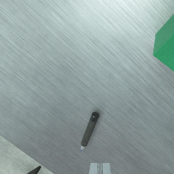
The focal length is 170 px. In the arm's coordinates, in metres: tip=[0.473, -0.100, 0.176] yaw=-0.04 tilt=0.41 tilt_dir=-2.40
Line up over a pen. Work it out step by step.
Pen: at (89, 129)
Going straight down, the gripper lands at: (122, 101)
Error right in the image ≈ -0.038 m
Error up in the image ≈ -0.051 m
Image right, in the arm's axes = (cos(yaw), sin(yaw)) = (cos(-0.04), sin(-0.04)) = (0.999, -0.040)
Image up, in the arm's axes = (-sin(yaw), cos(yaw)) = (0.040, 0.999)
Move = error right * image right + error up * image up = -0.038 * (0.999, -0.040) + (-0.051) * (0.040, 0.999) = (-0.040, -0.049) m
Target = tip + move = (0.473, -0.100) + (-0.040, -0.049) = (0.433, -0.149) m
Length of the move = sqrt((-0.040)^2 + (-0.049)^2) = 0.063 m
Lined up before moving (within 0.02 m)? 0.063 >= 0.02, so no
